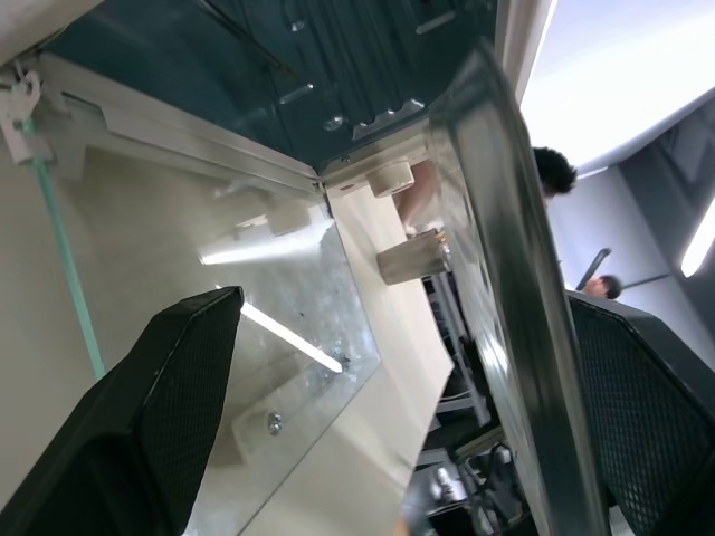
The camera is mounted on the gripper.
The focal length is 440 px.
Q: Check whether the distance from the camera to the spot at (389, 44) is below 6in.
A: no
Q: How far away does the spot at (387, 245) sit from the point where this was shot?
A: 646mm
